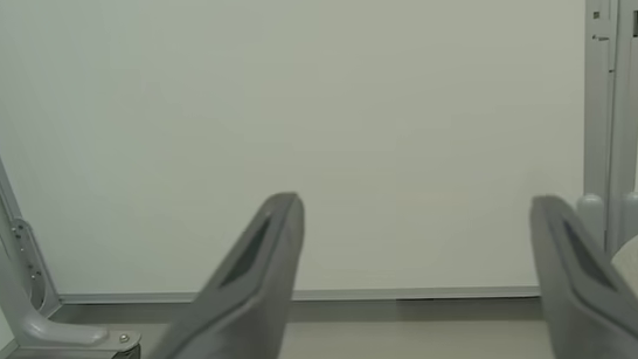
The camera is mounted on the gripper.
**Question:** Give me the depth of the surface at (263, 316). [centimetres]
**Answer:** 9.0 cm

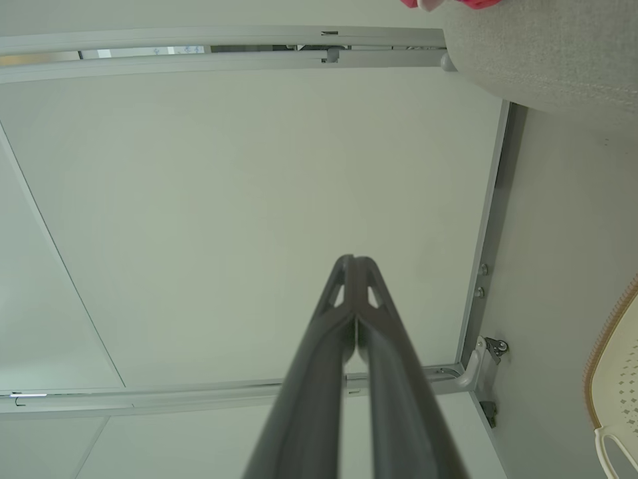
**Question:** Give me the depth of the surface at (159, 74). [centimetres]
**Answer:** 71.7 cm

